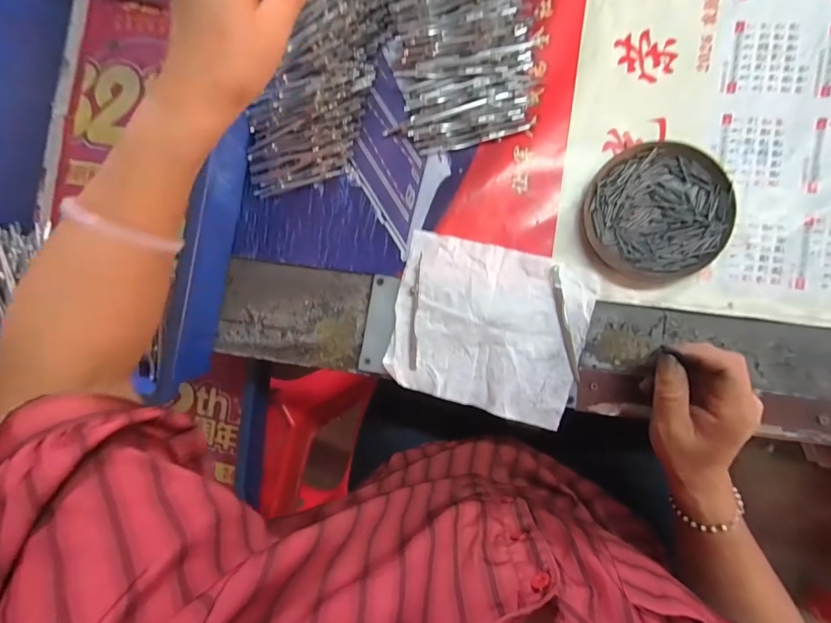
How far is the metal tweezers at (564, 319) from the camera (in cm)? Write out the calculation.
Opposite edges: (552, 266), (577, 387)
Real size across the view ≈ 11.2 cm
Size in the image = √((577 - 552)² + (387 - 266)²) = 124 px
Focal length ≈ 410 px
Distance = focal length × real size / size in the image = 410 × 11.2 / 124 = 37.0 cm
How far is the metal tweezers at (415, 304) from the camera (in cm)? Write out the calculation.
Opposite edges: (418, 256), (413, 370)
Real size across the view ≈ 10.9 cm
Size in the image = √((418 - 413)² + (370 - 256)²) = 114 px
Distance = focal length × real size / size in the image = 410 × 10.9 / 114 = 39.2 cm
